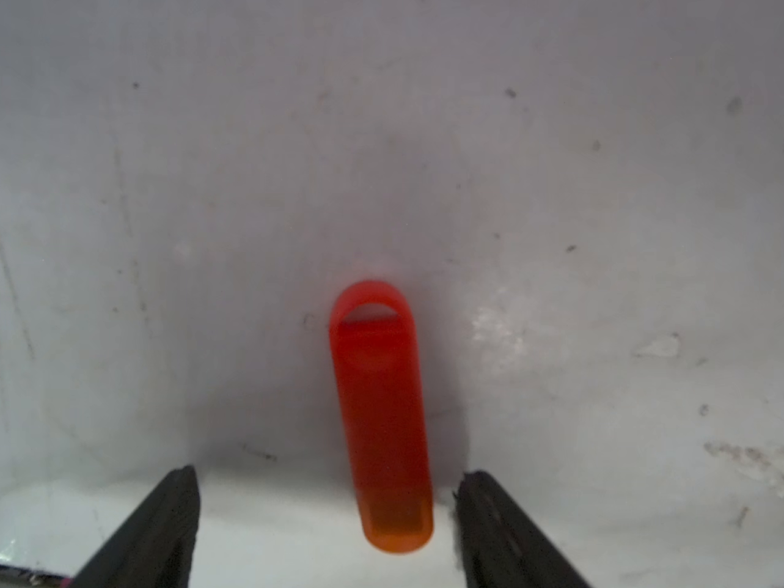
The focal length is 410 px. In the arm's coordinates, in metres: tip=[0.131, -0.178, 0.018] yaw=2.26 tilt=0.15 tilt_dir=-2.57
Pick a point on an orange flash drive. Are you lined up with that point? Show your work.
Orange flash drive: at (382, 420)
Where the gripper would land: (335, 472)
Error right in the image ≈ 0.009 m
Error up in the image ≈ 0.021 m
Image right, in the arm's axes = (cos(yaw), sin(yaw)) = (cos(2.26), sin(2.26)) = (-0.636, 0.772)
Image up, in the arm's axes = (-sin(yaw), cos(yaw)) = (-0.772, -0.636)
Move = error right · image right + error up · image up = 0.009 · (-0.636, 0.772) + 0.021 · (-0.772, -0.636) = (-0.022, -0.006) m
New position = tip + move = (0.131, -0.178) + (-0.022, -0.006) = (0.109, -0.184) m
Distance to move = √((-0.022)² + (-0.006)²) = 0.023 m
Lined up (within 0.02 m)? 0.023 ≥ 0.02, so no
